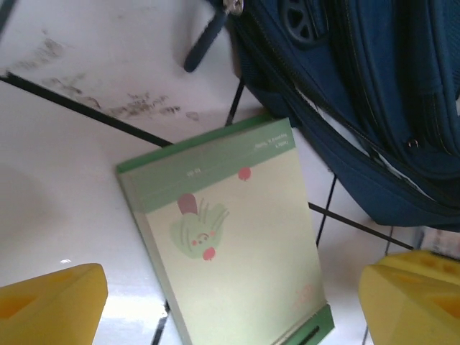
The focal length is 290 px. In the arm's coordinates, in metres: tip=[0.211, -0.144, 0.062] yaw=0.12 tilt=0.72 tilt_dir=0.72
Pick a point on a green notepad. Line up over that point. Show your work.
Green notepad: pixel (230, 244)
Where the gripper would land: (181, 247)
Gap right in the image ≈ 0.025 m
Gap up in the image ≈ -0.004 m
Image right, in the arm's axes = (cos(yaw), sin(yaw)) = (cos(0.12), sin(0.12)) = (0.993, 0.120)
Image up, in the arm's axes = (-sin(yaw), cos(yaw)) = (-0.120, 0.993)
Move = gap right × image right + gap up × image up = 0.025 × (0.993, 0.120) + (-0.004) × (-0.120, 0.993) = (0.025, -0.001) m
Goal = tip + move = (0.211, -0.144) + (0.025, -0.001) = (0.236, -0.145) m
Length of the move = √(0.025² + (-0.001)²) = 0.025 m
Lined up to begin with (within 0.02 m)? 0.025 ≥ 0.02, so no
